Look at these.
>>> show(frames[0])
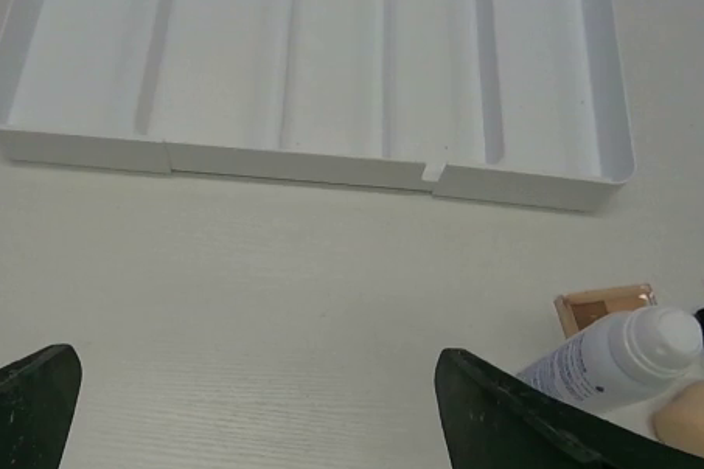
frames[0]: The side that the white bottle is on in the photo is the right.
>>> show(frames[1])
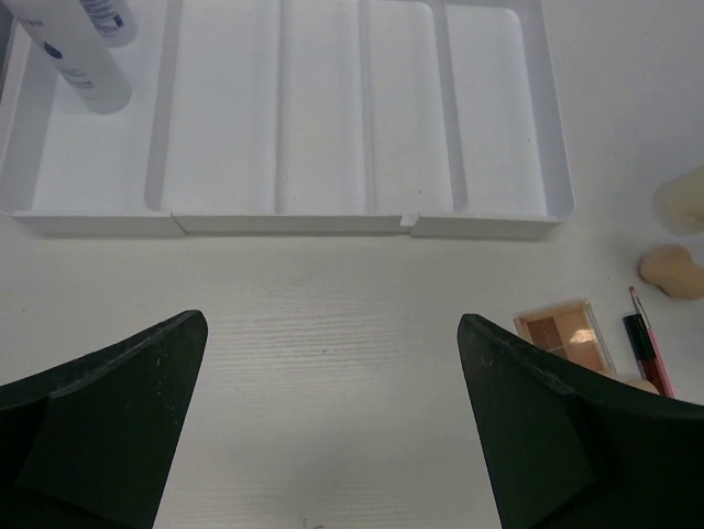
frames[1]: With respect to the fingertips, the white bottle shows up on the left side of the frame.
